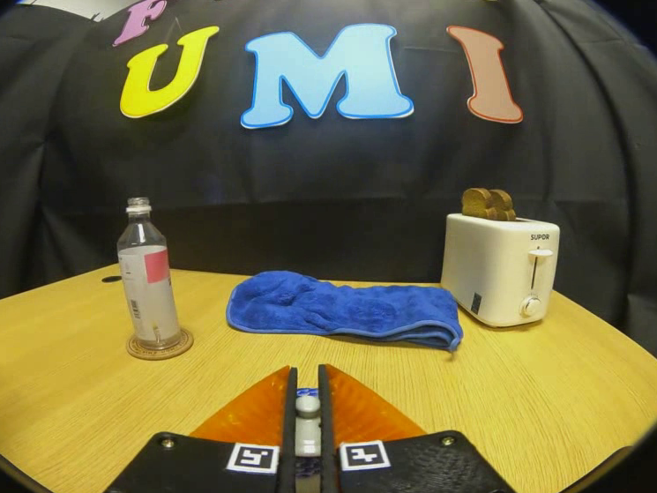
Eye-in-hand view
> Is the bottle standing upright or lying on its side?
Standing upright
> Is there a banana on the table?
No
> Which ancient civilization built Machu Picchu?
The Inca
> Need depth of the spot at pixel (x=172, y=268) from the camera.
It's about 0.637 meters away.
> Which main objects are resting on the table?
Bottle, coaster, towel, toaster
> Is the folded blue towel near (x=347, y=309) at a shallower depth than the round coaster near (x=160, y=347)? Write 1 for yes and 0 for no.
0
> Let me know the depth of the point near (x=307, y=407).
About 0.097 meters.
